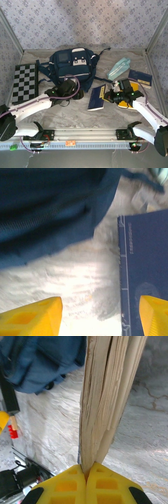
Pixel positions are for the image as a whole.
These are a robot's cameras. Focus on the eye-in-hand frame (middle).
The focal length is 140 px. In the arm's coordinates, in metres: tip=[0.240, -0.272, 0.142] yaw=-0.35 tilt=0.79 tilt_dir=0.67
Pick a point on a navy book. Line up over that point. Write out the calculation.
Navy book: pixel (156, 273)
Going straight down, the gripper lands at: (59, 289)
Offset right in the picture ≈ 0.105 m
Offset up in the picture ≈ 0.024 m
Picture right, in the arm's axes = (cos(yaw), sin(yaw)) = (cos(-0.35), sin(-0.35)) = (0.939, -0.343)
Picture up, in the arm's axes = (-sin(yaw), cos(yaw)) = (0.343, 0.939)
Move = offset right · picture right + offset up · picture up = 0.105 · (0.939, -0.343) + 0.024 · (0.343, 0.939) = (0.107, -0.013) m
New position = tip + move = (0.240, -0.272) + (0.107, -0.013) = (0.347, -0.285) m
Distance to move = √(0.107² + (-0.013)²) = 0.108 m
Lined up before moving (within 0.02 m)? 0.108 ≥ 0.02, so no
